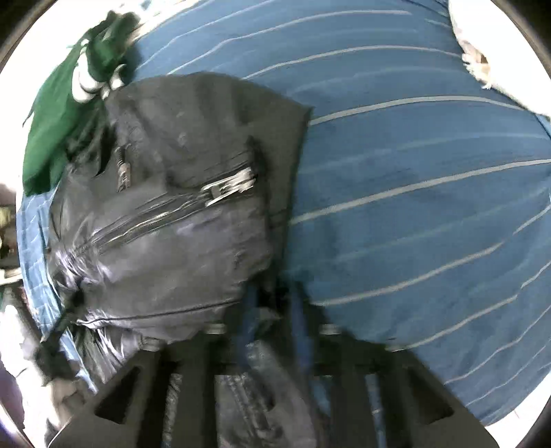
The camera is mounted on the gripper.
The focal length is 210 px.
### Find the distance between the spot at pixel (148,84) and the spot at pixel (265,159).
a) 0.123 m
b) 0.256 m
a

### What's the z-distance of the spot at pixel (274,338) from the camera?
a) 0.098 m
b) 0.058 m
a

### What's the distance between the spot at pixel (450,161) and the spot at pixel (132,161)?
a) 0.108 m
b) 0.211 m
b

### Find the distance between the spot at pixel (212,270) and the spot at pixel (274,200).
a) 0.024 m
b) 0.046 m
b

